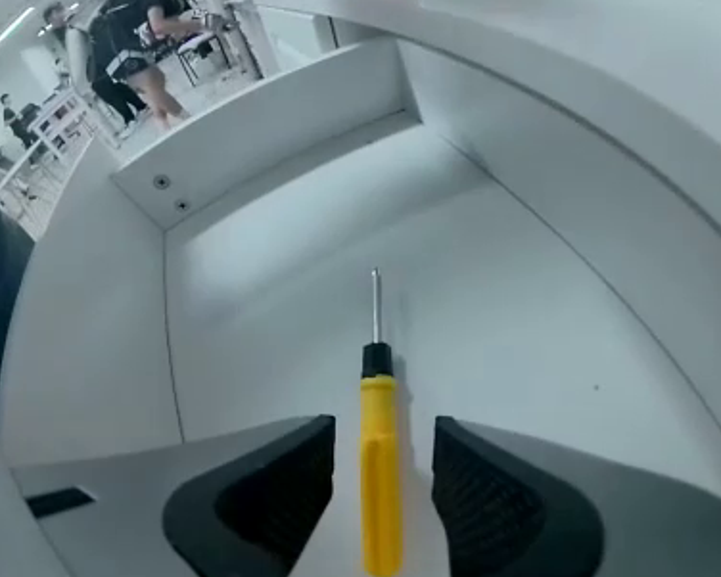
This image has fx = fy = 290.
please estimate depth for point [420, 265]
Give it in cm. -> About 19.5 centimetres.
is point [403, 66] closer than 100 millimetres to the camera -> Nope.
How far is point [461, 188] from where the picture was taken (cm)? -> About 21.8 centimetres.
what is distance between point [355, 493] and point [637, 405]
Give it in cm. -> About 16.9 centimetres.
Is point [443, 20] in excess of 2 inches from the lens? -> Yep.
